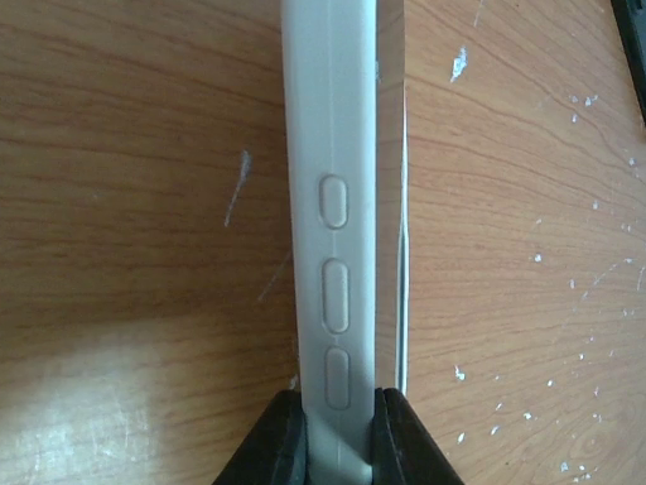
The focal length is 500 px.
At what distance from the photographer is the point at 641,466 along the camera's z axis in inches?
17.20

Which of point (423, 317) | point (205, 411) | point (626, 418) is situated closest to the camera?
point (205, 411)

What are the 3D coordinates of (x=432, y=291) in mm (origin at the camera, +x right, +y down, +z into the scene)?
(40, 18, 181)

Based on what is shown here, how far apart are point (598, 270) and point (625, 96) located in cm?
10.1

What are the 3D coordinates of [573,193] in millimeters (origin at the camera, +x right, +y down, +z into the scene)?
(129, -25, 250)

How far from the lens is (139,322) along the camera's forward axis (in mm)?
109

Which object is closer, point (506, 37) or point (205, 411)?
point (205, 411)

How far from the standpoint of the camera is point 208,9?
0.11 meters

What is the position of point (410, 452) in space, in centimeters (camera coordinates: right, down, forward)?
(1.2, 2.8, 6.6)

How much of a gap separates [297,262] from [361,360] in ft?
0.06

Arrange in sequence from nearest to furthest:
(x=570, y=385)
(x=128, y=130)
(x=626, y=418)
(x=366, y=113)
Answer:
(x=366, y=113) → (x=128, y=130) → (x=570, y=385) → (x=626, y=418)

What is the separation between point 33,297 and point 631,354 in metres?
0.40

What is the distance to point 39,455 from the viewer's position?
0.328 ft

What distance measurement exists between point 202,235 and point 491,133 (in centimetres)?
12.7

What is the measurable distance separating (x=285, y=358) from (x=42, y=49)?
93mm

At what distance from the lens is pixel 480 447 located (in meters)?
0.23

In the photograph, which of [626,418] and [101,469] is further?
[626,418]

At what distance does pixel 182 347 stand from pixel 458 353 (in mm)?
123

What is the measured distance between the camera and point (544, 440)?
0.901 ft

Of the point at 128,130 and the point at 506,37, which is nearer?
the point at 128,130

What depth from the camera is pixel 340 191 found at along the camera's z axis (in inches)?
2.58

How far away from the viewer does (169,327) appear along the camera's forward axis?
0.376 feet

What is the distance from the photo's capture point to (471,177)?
18.6 cm
